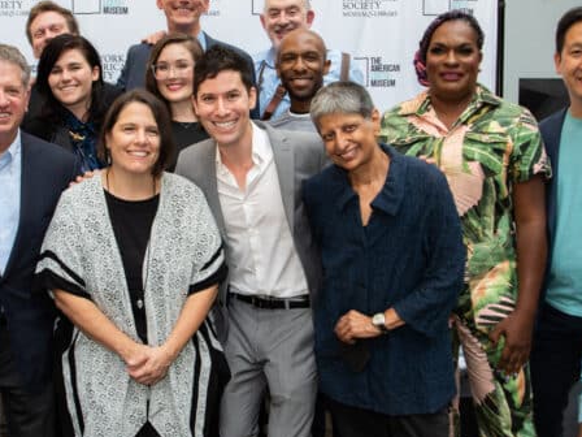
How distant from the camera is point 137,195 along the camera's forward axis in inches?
106

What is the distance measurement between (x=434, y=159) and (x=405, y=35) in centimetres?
322

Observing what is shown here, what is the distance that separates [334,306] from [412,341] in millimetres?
299

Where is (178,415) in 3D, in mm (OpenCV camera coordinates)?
(-402, 700, 2691)

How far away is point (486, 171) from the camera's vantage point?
2.87 meters

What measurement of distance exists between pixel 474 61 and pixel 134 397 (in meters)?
1.79

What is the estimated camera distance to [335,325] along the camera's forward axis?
2754 millimetres

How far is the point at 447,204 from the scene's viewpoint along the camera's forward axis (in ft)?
8.82

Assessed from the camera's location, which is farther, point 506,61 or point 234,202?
point 506,61

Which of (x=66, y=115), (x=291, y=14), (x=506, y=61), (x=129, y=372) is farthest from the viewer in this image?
(x=506, y=61)

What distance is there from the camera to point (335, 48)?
19.1ft

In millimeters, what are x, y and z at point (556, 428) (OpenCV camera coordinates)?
(1067, 843, 3160)

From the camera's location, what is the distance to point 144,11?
567 centimetres

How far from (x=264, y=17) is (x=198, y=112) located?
5.94 ft

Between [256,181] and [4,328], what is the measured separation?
1.10 metres

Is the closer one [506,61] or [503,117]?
[503,117]

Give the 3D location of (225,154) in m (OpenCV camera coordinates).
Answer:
(-0.26, -0.25, 2.93)

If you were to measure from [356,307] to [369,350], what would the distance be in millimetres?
162

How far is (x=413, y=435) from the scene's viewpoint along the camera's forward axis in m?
2.76

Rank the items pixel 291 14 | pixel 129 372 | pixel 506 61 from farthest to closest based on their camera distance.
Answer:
pixel 506 61
pixel 291 14
pixel 129 372

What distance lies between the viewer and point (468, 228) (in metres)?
2.92

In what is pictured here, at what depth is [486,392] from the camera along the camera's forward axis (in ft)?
9.85

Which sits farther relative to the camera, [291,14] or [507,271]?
[291,14]
